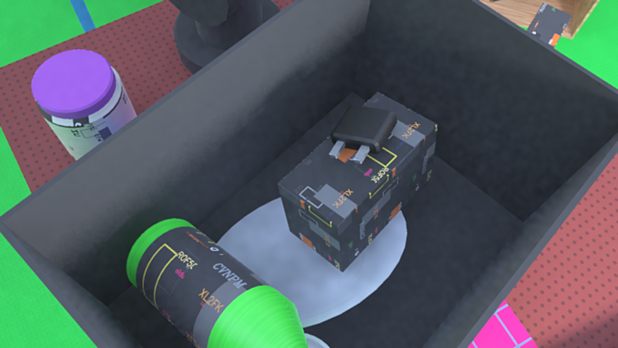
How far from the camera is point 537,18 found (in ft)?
1.953

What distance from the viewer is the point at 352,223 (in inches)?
16.37

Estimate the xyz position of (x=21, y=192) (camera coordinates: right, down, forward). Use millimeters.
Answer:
(-707, 45, 1284)

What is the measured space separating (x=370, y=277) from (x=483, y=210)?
20.2cm

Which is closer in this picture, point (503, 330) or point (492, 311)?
point (492, 311)

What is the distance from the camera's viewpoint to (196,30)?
0.646m

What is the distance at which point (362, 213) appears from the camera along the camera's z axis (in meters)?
0.421

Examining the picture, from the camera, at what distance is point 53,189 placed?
0.342m

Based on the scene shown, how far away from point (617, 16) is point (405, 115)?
1.551 meters

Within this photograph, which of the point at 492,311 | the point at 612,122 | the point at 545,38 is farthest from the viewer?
the point at 545,38

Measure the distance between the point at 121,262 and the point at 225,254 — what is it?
0.424ft

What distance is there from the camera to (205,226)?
0.560 metres

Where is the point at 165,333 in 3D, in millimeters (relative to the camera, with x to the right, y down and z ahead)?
(-139, 154, 508)

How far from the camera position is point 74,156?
0.575 m

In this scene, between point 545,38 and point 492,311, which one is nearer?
point 492,311

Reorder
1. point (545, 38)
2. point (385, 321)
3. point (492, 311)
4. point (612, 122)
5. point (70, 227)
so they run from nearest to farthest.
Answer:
1. point (492, 311)
2. point (70, 227)
3. point (612, 122)
4. point (385, 321)
5. point (545, 38)

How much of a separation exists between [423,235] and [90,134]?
0.364 meters

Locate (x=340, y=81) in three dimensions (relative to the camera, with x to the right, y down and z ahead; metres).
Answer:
(0.036, -0.106, 0.599)

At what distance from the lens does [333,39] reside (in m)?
0.514

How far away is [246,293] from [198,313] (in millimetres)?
36

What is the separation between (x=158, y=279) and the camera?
396 mm

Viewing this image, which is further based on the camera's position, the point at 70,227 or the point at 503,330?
the point at 503,330

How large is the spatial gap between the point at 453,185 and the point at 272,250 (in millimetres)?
221
